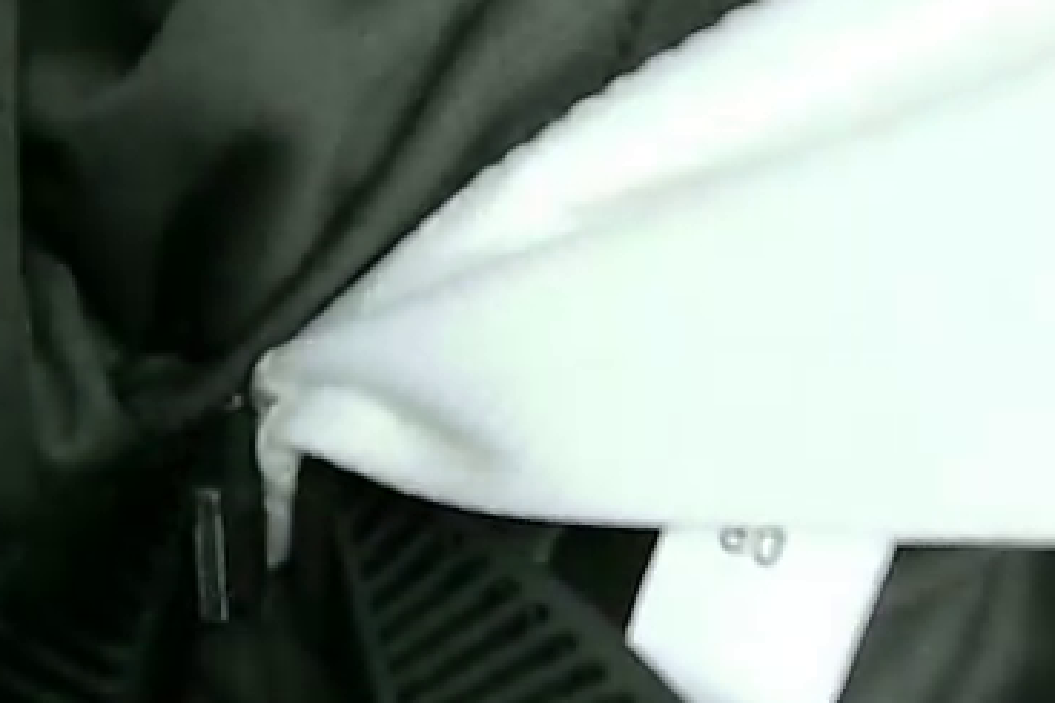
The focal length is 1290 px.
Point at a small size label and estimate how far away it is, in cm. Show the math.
Pixel: (752, 618)
Edges: (644, 586), (848, 662)
Span in the image = sqrt((848 - 644)**2 + (662 - 586)**2) = 218 px
Physical span ~ 1.8 cm
Depth = focal length * physical span / span in the image = 1290 * 1.8 / 218 = 10.7 cm
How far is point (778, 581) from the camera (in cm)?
10.8
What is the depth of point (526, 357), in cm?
10.6
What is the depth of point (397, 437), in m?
0.111
